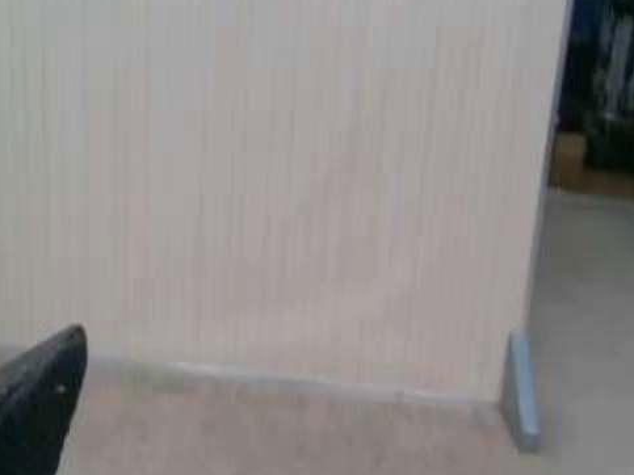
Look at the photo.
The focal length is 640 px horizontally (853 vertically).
Question: Tell me how far into the scene the point at (x=256, y=318) sits, measured from the camera. In cm, please.
Answer: 111.0 cm.

Question: How far back from the lens is the point at (x=32, y=89), in cm?
Answer: 103.2 cm.

Question: Is it the point at (x=246, y=347) or the point at (x=256, y=434) that's closer to the camera?
Answer: The point at (x=256, y=434).

Question: Depth of the point at (x=171, y=139) from the viewer, in cm?
Answer: 105.0 cm.

Question: For this photo, is the point at (x=545, y=347) or the point at (x=614, y=123) closer to the camera?
Answer: The point at (x=545, y=347).

Question: I'd like to know the distance between the point at (x=171, y=139) and the point at (x=614, y=123). In cm, please.
Answer: 441.6 cm.

Question: For the log: distance between the point at (x=246, y=347) and the point at (x=32, y=89), in cm?
Answer: 46.6 cm.

